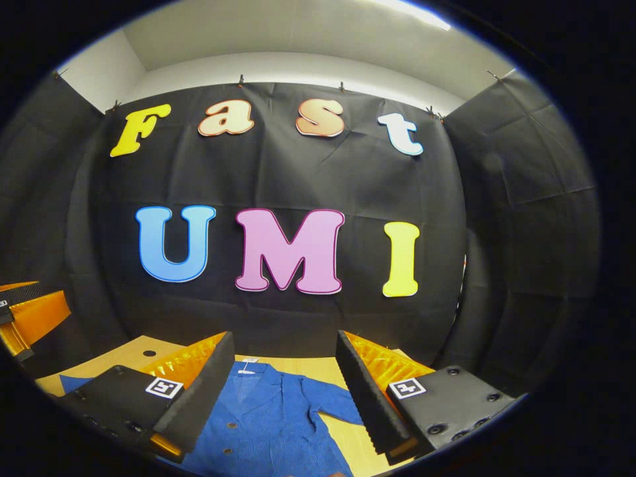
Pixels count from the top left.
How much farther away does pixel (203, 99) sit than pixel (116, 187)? 13.2 centimeters
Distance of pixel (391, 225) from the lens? 79.7 centimeters
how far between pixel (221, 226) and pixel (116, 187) 57.6 centimeters
